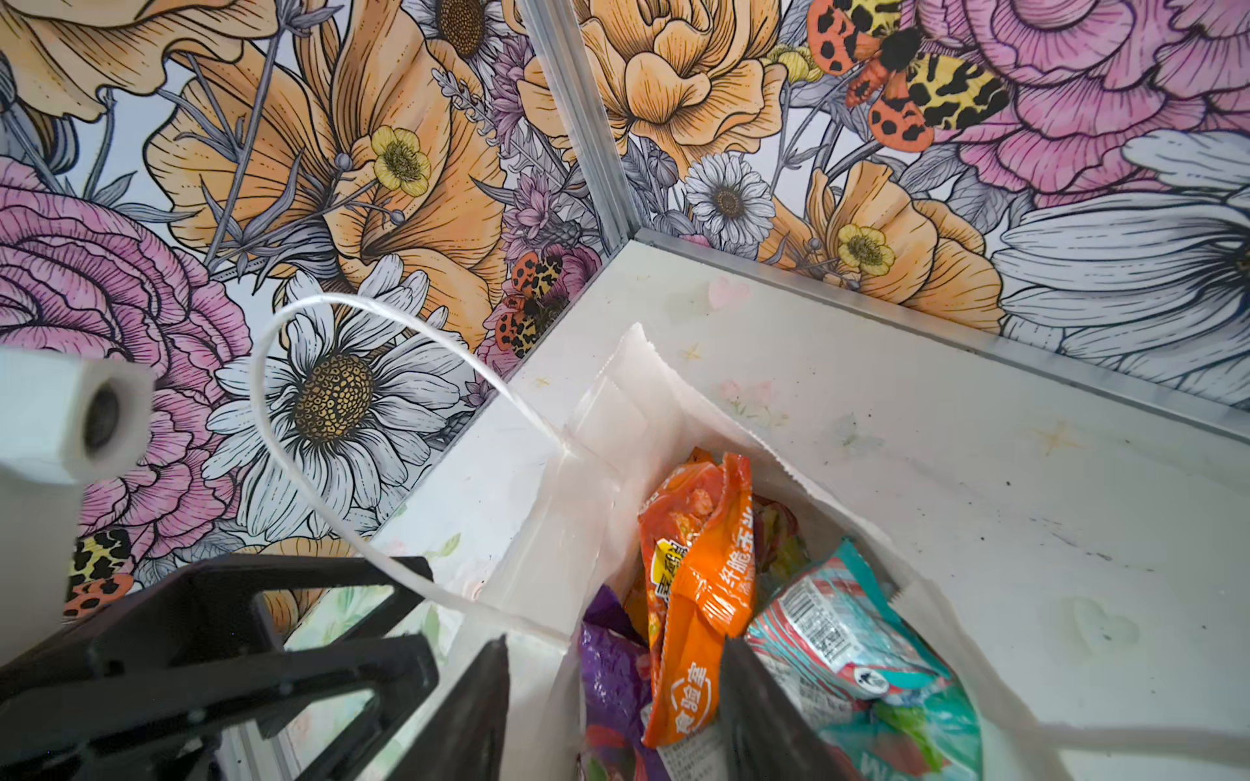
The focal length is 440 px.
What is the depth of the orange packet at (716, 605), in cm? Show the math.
Actual size: about 3.7 cm
Opposite edges: (670, 595), (752, 614)
Size in the image = sqrt((752 - 670)^2 + (614 - 595)^2) = 84 px
Distance = focal length * actual size / size in the image = 440 * 3.7 / 84 = 19.4 cm
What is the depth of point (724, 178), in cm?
51.8
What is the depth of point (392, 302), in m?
0.506
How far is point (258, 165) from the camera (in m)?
0.377
